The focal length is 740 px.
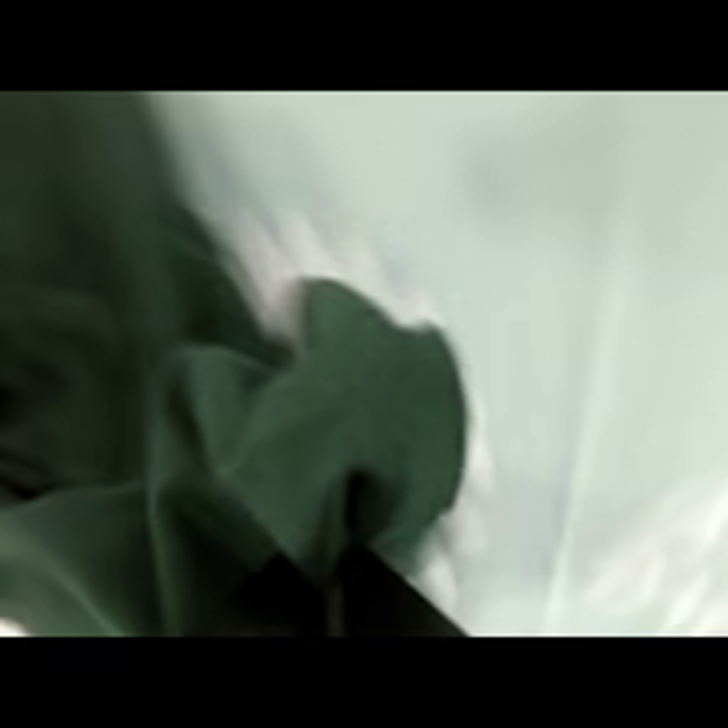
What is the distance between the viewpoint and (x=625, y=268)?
0.570 ft

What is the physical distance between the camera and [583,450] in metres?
0.206

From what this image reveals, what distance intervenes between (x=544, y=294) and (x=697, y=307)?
0.116 ft

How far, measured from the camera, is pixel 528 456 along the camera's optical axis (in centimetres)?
21.6

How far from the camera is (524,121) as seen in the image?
0.170 metres

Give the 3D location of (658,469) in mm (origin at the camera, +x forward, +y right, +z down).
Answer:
(196, 90, 17)

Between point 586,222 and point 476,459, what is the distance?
0.081m

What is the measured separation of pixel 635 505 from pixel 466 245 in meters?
0.085

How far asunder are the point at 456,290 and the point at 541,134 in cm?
4.7

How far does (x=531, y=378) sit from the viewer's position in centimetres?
20.4

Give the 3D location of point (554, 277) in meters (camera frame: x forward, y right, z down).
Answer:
(0.185, 0.059, -0.032)

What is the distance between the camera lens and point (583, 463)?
0.208 meters

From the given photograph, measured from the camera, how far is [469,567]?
243mm

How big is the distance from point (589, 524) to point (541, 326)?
62 millimetres

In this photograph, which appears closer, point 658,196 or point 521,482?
point 658,196

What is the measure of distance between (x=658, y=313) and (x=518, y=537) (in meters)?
0.084

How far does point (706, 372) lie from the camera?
0.176m

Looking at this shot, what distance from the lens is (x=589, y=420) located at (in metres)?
0.200

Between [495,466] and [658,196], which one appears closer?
[658,196]

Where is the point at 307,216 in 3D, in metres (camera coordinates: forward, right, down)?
(0.216, -0.003, -0.055)
